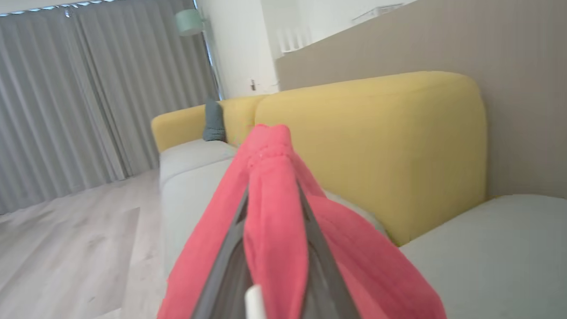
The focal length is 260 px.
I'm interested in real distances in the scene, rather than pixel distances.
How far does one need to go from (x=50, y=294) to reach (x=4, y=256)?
0.978m

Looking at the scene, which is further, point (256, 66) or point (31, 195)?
point (31, 195)

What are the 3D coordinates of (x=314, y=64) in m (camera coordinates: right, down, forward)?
(0.166, -0.515, 1.432)

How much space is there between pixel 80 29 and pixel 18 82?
2.959 feet

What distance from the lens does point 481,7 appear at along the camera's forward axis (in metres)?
0.673

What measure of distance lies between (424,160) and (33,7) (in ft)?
12.983

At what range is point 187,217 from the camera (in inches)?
35.37

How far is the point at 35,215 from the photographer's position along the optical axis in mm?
2469

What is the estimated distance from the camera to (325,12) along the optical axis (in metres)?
1.615

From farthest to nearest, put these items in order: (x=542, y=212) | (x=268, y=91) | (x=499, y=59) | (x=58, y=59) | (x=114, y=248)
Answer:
(x=58, y=59)
(x=268, y=91)
(x=114, y=248)
(x=499, y=59)
(x=542, y=212)

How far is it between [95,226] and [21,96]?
6.813ft

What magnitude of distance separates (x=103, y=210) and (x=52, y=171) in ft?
4.603

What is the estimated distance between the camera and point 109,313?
100.0 centimetres

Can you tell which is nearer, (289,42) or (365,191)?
(365,191)

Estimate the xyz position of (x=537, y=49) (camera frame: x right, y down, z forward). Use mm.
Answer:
(588, -254, 600)

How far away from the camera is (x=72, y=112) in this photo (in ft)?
9.563

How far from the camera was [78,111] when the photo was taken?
2938mm

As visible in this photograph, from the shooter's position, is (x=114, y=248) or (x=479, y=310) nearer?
(x=479, y=310)

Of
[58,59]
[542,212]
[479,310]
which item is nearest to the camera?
[479,310]

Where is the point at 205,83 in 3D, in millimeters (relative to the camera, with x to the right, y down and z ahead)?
(-1057, -1038, 3516)

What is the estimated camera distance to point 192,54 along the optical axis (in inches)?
133.79

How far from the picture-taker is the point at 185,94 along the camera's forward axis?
3.437 meters

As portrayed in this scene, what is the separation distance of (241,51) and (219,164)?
130.4 cm
